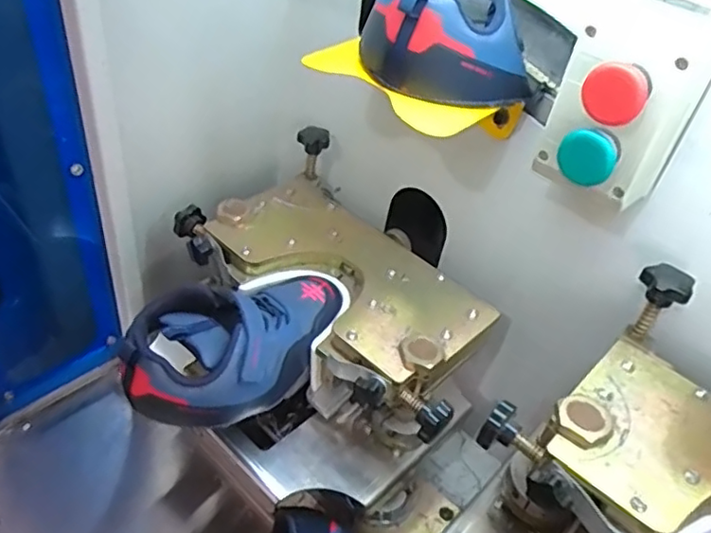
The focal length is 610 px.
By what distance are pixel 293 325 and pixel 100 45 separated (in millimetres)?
277

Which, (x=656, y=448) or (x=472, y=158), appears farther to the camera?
(x=472, y=158)

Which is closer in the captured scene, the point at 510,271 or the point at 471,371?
the point at 510,271

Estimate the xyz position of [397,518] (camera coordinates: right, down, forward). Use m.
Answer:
(0.043, 0.262, 0.634)

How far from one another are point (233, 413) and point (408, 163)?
1.012 feet

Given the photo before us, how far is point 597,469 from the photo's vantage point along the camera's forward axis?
39.9 centimetres

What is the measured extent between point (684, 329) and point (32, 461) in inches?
28.60

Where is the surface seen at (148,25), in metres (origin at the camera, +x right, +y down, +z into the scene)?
(-0.181, -0.210, 0.521)

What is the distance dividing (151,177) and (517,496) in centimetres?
44.7

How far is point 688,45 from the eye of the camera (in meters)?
0.367

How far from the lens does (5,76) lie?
583 mm

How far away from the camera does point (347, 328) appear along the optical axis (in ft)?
1.734

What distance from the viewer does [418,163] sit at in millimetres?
619

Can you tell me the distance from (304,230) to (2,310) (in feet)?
1.231

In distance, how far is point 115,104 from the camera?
0.520 metres

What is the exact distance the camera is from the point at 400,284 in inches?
22.89

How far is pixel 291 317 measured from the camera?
0.536 metres

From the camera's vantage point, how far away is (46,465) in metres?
0.754

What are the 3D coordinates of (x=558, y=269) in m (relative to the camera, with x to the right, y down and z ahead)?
(0.187, 0.003, 0.574)

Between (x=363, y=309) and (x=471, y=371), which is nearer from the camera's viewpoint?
(x=363, y=309)

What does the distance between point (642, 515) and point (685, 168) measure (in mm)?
245

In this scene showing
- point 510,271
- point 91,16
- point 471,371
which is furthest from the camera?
point 471,371

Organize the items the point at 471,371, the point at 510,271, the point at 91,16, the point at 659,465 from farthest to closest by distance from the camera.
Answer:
the point at 471,371
the point at 510,271
the point at 91,16
the point at 659,465
